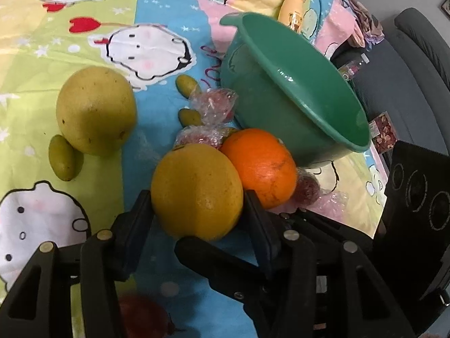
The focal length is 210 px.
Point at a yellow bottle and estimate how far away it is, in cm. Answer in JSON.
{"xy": [293, 9], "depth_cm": 42.0}
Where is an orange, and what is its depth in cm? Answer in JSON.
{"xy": [259, 167], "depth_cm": 12.6}
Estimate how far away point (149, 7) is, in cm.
26.5
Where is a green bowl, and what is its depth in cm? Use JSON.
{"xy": [254, 111], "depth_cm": 17.1}
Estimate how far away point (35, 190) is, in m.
0.099
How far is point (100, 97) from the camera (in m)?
0.105
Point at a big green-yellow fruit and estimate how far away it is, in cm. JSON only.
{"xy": [95, 109], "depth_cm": 10.3}
